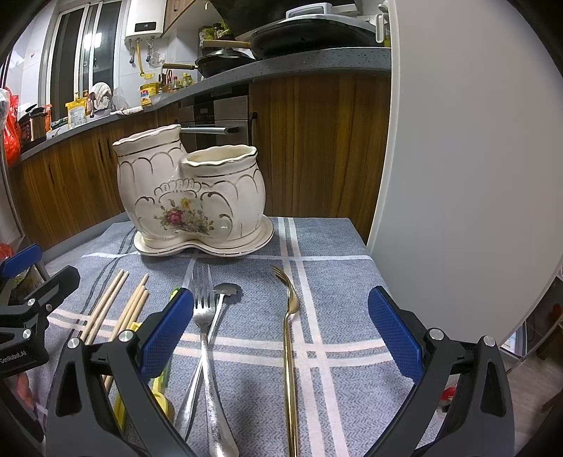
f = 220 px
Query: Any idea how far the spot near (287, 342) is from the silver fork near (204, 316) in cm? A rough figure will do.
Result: 8 centimeters
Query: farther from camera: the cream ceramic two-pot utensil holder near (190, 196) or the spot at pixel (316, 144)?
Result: the spot at pixel (316, 144)
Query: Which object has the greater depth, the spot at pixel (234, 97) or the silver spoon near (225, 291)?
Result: the spot at pixel (234, 97)
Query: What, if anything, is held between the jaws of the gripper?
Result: The gripper's jaws are open and are not holding anything.
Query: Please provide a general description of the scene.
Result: The photo shows a kitchen in which several utensils are laid out on a grey cloth with pale stripes, in front of a cream ceramic container with two joined pots and a floral decoration. Behind it are wood-fronted cabinets and a dark countertop with pans on it, while a large pale panel stands on the right. Black gripper jaws with blue parts extend into the foreground.
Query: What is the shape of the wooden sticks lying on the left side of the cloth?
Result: Long, thin and straight.
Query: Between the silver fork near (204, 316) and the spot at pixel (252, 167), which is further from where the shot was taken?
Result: the spot at pixel (252, 167)
